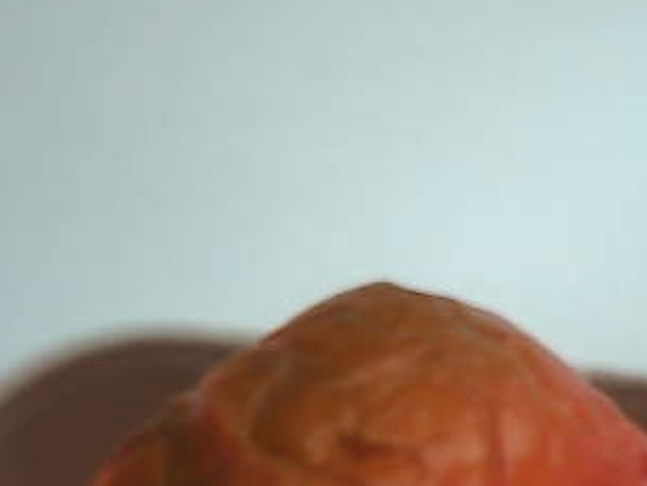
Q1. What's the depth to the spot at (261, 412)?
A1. 3.6 in.

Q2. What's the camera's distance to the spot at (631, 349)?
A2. 10.1 in.

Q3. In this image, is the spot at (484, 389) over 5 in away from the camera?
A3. No.

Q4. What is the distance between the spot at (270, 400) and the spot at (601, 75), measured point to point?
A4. 10.5 in.

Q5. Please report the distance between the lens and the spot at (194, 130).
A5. 12.1 in.

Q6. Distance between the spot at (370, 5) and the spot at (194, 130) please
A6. 3.4 in.

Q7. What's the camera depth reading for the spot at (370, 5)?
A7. 13.8 in.

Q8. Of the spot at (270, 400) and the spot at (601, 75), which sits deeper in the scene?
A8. The spot at (601, 75).

